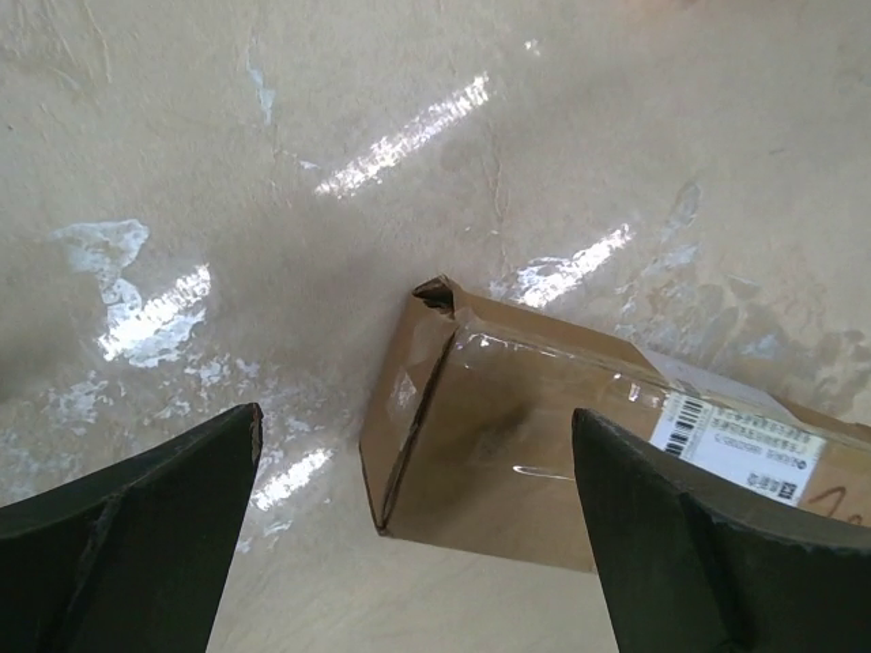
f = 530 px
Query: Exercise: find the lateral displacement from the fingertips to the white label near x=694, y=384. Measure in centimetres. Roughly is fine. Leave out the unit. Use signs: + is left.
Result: -10
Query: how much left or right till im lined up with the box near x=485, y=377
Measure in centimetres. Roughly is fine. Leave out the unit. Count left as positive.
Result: -2
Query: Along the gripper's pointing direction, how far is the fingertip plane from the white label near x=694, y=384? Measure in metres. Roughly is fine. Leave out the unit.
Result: 0.04
